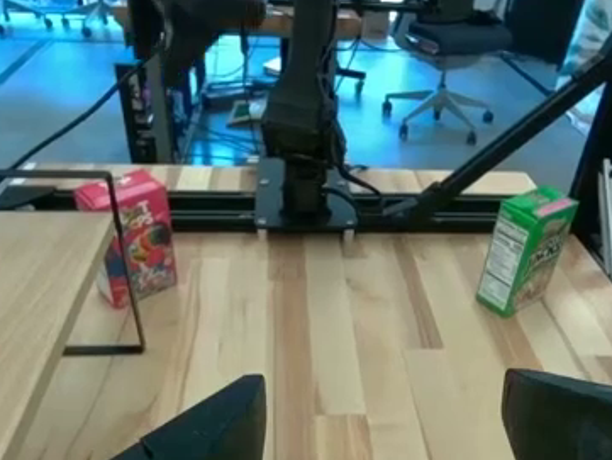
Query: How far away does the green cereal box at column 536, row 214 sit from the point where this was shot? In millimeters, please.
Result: 526 millimeters
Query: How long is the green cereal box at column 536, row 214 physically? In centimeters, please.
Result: 13.8 centimeters
